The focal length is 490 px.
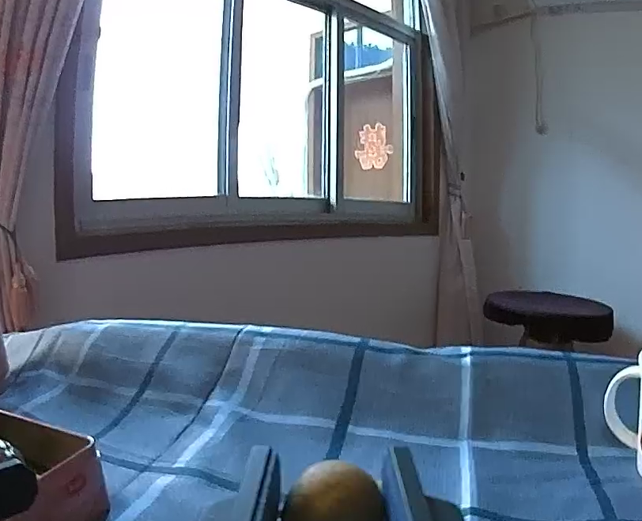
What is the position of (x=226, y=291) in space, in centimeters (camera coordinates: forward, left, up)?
(159.5, 31.4, -9.9)

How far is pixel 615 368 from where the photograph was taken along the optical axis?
0.390m

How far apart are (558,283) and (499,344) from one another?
465 mm

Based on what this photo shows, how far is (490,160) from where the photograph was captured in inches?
101.80

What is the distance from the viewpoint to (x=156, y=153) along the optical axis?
148.7 centimetres

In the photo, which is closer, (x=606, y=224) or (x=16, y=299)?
(x=16, y=299)

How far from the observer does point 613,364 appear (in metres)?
0.399

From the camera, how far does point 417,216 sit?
8.001ft

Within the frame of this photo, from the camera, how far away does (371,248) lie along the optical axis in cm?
214.0

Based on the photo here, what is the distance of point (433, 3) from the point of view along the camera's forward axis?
85.16 inches

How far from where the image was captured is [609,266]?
2147mm

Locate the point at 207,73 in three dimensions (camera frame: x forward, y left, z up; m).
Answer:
(1.597, 0.394, 0.673)

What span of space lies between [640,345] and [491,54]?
1783mm

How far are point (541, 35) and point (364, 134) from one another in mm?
1199

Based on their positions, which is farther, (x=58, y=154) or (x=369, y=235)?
(x=369, y=235)

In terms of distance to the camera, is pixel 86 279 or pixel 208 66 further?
pixel 208 66

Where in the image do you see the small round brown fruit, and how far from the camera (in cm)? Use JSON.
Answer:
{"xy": [333, 511], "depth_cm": 10.0}

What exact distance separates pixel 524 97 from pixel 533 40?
1.142 feet
